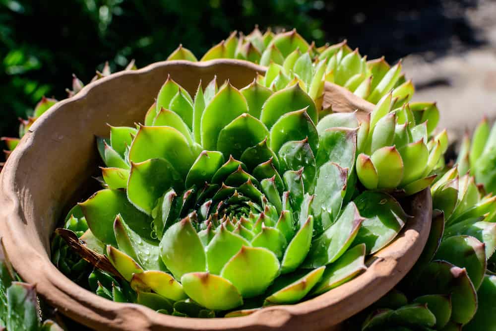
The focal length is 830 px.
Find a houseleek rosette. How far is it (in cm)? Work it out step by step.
Position in the image: (231, 203)
Edges: (60, 230), (390, 195)
Apparent size = sqrt((390 - 60)**2 + (230 - 195)**2) = 332 px
Real size ~ 11.3 cm
Distance = focal length * real size / apparent size = 830 * 11.3 / 332 = 28.2 cm
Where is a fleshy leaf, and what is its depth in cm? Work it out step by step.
Position in the image: (108, 213)
Edges: (79, 204), (150, 226)
Apparent size = sqrt((150 - 79)**2 + (226 - 204)**2) = 74 px
Real size ~ 2.5 cm
Distance = focal length * real size / apparent size = 830 * 2.5 / 74 = 28.0 cm
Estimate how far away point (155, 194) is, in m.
0.288
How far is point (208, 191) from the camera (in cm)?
29.1
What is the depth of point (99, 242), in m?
0.285
